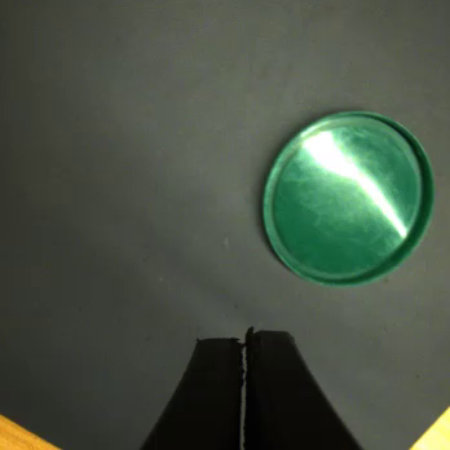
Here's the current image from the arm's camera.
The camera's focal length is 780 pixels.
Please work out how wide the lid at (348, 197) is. 8cm
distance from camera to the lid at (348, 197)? 33cm
